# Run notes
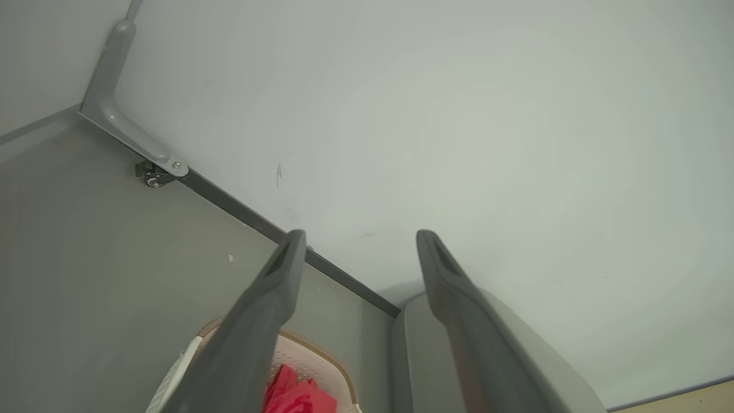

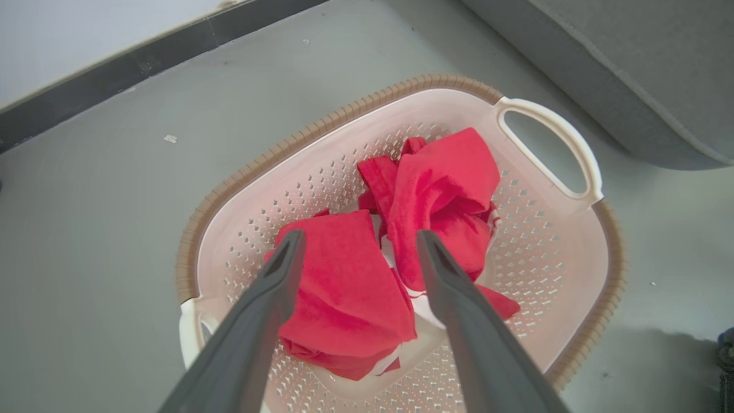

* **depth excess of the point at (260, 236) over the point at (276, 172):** 4.3 cm
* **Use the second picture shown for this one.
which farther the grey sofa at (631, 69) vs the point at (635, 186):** the point at (635, 186)
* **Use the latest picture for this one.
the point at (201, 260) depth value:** 20.2 cm
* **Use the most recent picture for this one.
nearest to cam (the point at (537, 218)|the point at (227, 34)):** the point at (537, 218)
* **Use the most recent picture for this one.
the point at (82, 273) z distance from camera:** 28.6 cm
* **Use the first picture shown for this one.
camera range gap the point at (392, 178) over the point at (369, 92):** 10.9 cm
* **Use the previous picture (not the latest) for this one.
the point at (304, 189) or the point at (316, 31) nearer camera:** the point at (316, 31)
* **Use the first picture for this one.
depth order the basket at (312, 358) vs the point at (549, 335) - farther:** the point at (549, 335)
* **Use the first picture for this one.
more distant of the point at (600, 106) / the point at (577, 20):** the point at (600, 106)
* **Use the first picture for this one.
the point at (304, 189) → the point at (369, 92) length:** 25.7 cm
